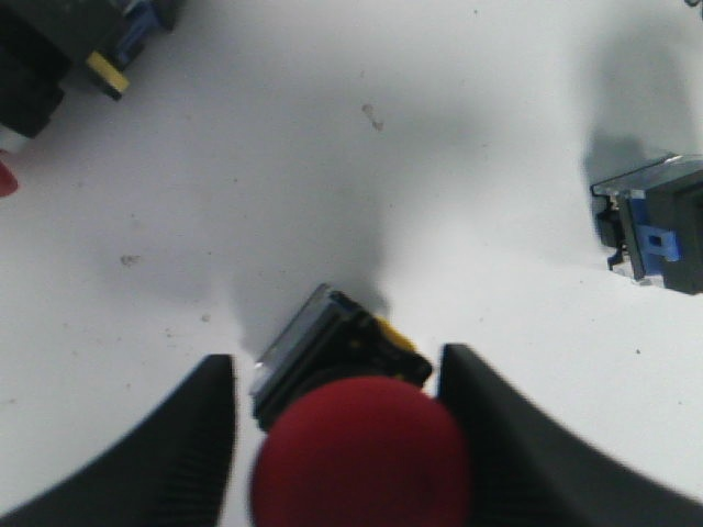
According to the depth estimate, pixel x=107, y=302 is 16 centimeters from the camera.
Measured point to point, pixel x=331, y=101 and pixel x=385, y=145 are 2 centimeters apart.
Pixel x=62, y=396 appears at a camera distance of 16 centimeters.
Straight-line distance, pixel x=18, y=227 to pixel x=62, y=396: 5 centimeters.
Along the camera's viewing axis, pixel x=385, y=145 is 17 centimeters out.
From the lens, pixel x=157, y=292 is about 16 centimeters away.
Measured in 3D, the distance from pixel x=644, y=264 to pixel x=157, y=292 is 14 centimeters.
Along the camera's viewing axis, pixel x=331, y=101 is 16 centimeters out.
